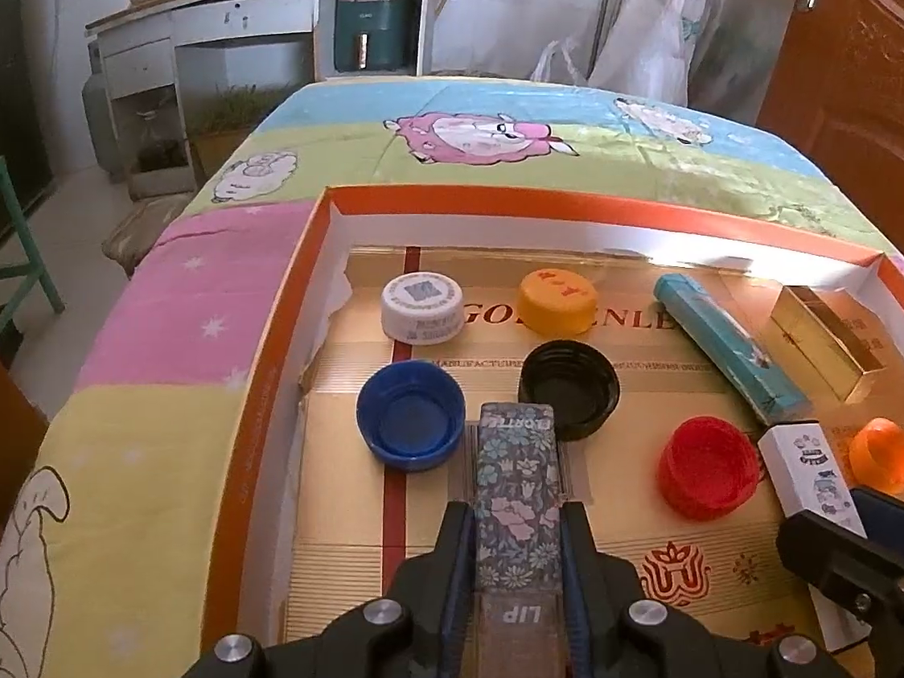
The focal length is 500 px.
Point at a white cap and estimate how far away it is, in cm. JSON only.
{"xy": [424, 302], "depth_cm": 16.5}
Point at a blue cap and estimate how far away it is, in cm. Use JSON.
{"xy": [410, 410], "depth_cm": 13.5}
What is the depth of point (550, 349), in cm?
15.2
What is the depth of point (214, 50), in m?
1.161
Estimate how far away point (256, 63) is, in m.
1.296
